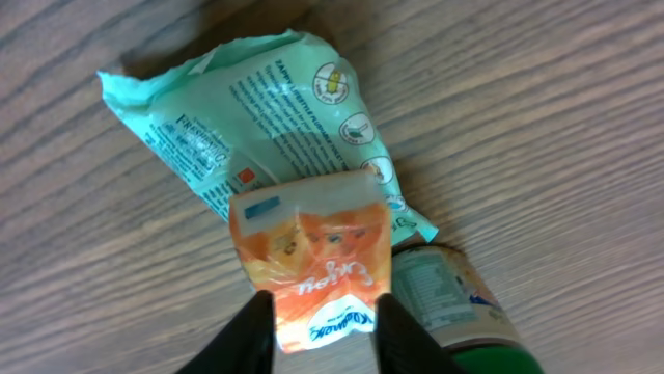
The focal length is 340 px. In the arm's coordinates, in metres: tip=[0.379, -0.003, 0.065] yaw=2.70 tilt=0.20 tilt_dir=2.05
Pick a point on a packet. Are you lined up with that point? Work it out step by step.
Packet: at (309, 223)
Going straight down, the gripper lands at: (318, 256)
Gap right in the image ≈ -0.002 m
Gap up in the image ≈ 0.012 m
Image right, in the arm's axes = (cos(yaw), sin(yaw)) = (cos(2.70), sin(2.70)) = (-0.904, 0.427)
Image up, in the arm's axes = (-sin(yaw), cos(yaw)) = (-0.427, -0.904)
Move = gap right * image right + gap up * image up = -0.002 * (-0.904, 0.427) + 0.012 * (-0.427, -0.904) = (-0.003, -0.012) m
New position = tip + move = (0.379, -0.003) + (-0.003, -0.012) = (0.376, -0.015) m
Length of the move = sqrt((-0.003)^2 + (-0.012)^2) = 0.012 m
Lined up (within 0.02 m)? 0.012 < 0.02, so yes
